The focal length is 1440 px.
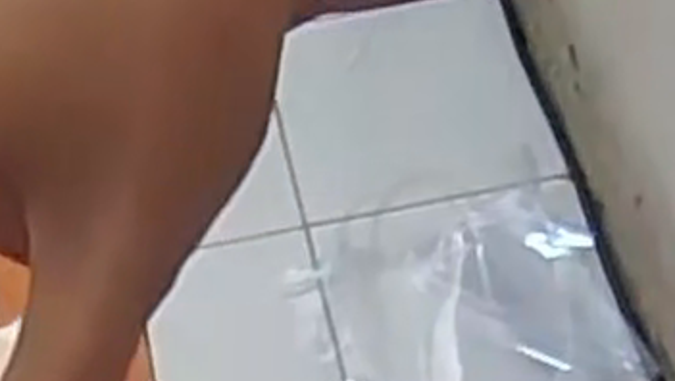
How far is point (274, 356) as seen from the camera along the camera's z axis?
4.649 feet

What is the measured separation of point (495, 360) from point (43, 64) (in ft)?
3.821

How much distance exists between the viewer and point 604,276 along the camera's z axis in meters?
1.478

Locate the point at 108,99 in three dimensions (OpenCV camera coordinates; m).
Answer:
(-0.041, -0.016, 0.264)

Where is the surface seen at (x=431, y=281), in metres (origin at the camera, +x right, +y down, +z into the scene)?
(0.098, 0.094, 1.481)

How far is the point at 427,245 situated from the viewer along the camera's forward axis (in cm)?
151.8

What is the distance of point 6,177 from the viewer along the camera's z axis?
0.258 m

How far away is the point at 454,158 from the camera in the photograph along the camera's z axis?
1.546m

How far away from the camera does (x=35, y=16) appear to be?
0.263m

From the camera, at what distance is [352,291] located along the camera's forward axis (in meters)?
1.469

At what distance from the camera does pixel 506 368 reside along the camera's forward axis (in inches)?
54.56

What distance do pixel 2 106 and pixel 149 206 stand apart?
0.031m

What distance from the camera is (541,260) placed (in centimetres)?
149.0

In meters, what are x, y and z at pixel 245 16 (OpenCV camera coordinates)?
(-0.018, -0.034, 0.285)
